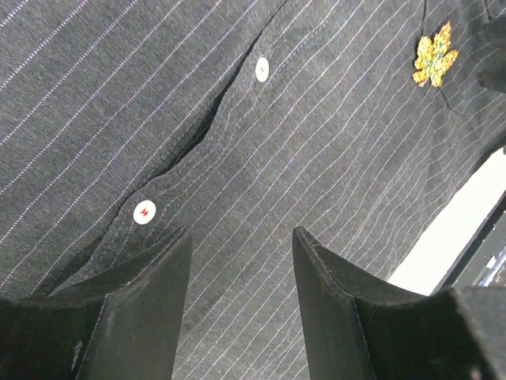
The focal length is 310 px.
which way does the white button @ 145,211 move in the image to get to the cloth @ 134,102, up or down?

Up

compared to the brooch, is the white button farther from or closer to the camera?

Closer

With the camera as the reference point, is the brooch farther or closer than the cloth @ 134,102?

Farther

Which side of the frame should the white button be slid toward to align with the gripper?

Right

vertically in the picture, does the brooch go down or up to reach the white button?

Down

